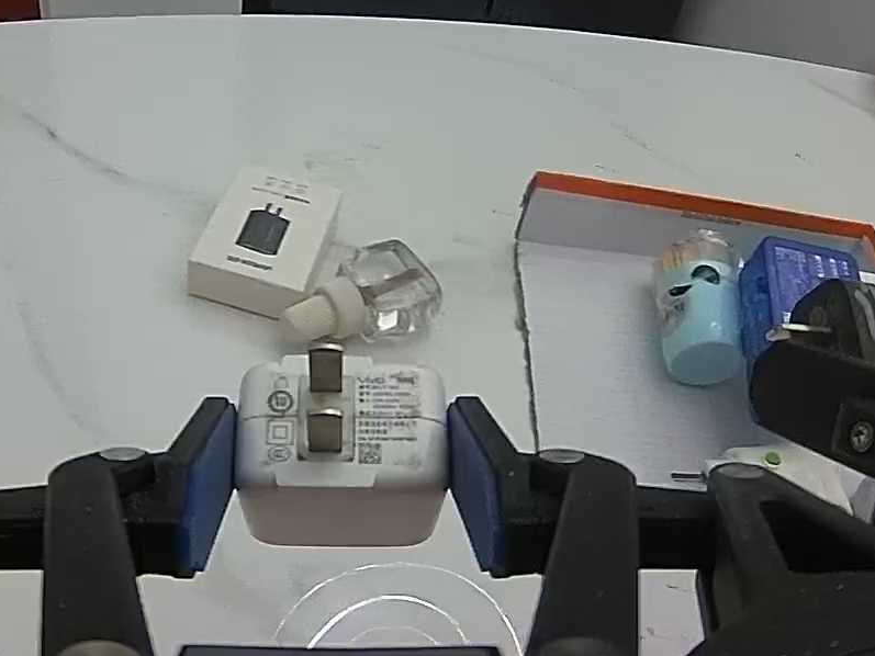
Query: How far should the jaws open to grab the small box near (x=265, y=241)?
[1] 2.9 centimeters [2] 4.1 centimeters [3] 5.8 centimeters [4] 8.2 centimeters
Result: 3
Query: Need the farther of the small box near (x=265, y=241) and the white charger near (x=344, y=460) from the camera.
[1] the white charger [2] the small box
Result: 2
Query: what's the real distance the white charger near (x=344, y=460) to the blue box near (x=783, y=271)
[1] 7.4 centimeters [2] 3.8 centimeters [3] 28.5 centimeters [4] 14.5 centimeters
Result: 3
